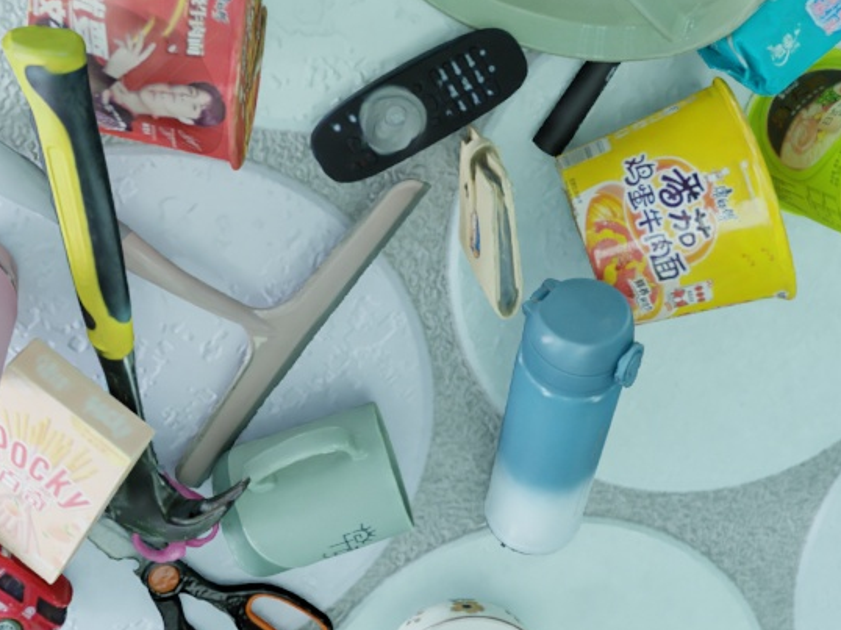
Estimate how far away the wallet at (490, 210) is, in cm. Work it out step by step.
Opposite edges: (473, 125), (497, 317)
True span parallel to the image plane ≈ 11.1 cm
Span in pixels = √((497 − 473)² + (317 − 125)²) = 193 px
Focal length ≈ 1430 px
Depth = focal length × true span / span in pixels = 1430 × 11.1 / 193 = 82.2 cm
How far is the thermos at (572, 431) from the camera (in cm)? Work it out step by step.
Opposite edges: (591, 278), (537, 554)
True span parallel to the image plane ≈ 16.5 cm
Span in pixels = √((591 − 537)² + (554 − 278)²) = 281 px
Depth = focal length × true span / span in pixels = 1430 × 16.5 / 281 = 84.0 cm
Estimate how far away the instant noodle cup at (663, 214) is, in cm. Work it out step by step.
Opposite edges: (714, 77), (788, 299)
True span parallel to the image plane ≈ 13.7 cm
Span in pixels = √((788 − 714)² + (299 − 77)²) = 234 px
Depth = focal length × true span / span in pixels = 1430 × 13.7 / 234 = 83.7 cm
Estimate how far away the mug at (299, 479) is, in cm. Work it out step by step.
Opposite edges: (221, 524), (397, 465)
True span parallel to the image plane ≈ 11.1 cm
Span in pixels = √((397 − 221)² + (524 − 465)²) = 186 px
Depth = focal length × true span / span in pixels = 1430 × 11.1 / 186 = 85.3 cm
